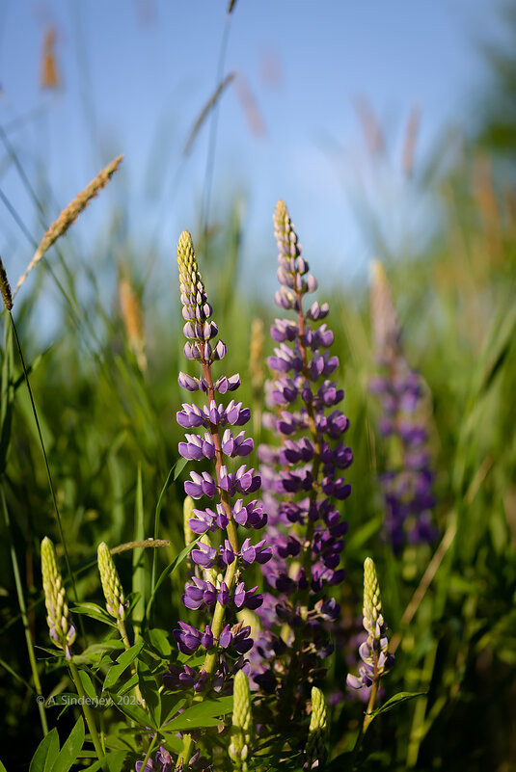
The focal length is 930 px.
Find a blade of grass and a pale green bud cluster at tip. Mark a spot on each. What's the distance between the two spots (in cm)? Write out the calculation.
Blade of grass: at (138, 557), depth ≈ 74.3 cm
Pale green bud cluster at tip: at (56, 599), depth ≈ 58.6 cm
Difference in the image plane ≈ 3.2 cm
Depth difference = 74.3 - 58.6 = 15.7 cm
Straight-line distance = √(difference in the image plane² + depth difference²) = √(3.2² + 15.7²) = 16.0 cm
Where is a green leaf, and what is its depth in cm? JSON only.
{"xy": [170, 572], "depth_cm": 63.6}
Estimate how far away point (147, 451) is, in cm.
90.2
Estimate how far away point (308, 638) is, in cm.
71.4
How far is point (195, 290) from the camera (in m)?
0.623
